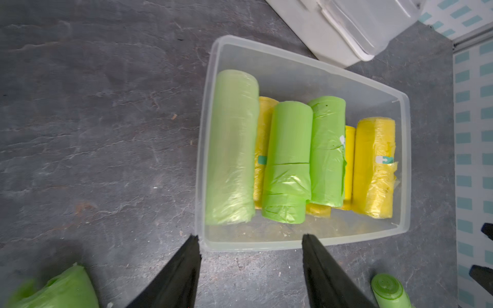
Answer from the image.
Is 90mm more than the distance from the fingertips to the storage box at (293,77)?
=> No
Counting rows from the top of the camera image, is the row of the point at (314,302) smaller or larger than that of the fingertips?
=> Larger
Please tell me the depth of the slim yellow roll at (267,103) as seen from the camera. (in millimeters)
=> 228mm
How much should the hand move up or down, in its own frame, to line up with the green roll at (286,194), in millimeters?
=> 31mm down
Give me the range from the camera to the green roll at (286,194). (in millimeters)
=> 179mm
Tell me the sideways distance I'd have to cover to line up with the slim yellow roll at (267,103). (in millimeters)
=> 25mm to the right
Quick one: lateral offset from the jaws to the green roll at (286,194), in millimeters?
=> 39mm to the right
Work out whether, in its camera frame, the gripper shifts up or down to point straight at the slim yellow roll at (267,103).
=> Up
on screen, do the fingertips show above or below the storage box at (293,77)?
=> Below
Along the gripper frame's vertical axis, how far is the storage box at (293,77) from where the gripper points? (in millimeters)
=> 65mm up
